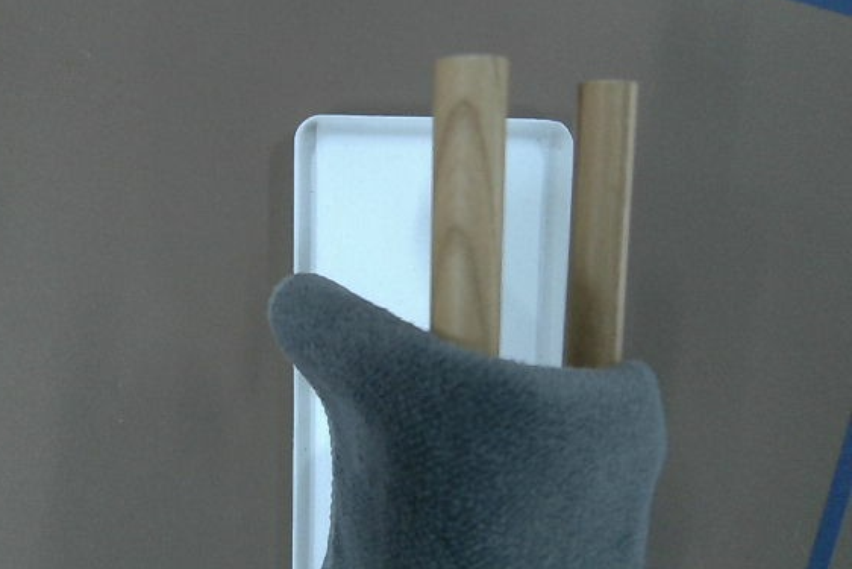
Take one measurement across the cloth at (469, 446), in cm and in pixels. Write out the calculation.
Real size ≈ 6.7 cm
Edge pixels: (332, 446), (664, 446)
Apparent size = 664 - 332 = 332 px
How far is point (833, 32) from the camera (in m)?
0.28
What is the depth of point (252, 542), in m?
0.28
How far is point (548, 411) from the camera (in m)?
0.13
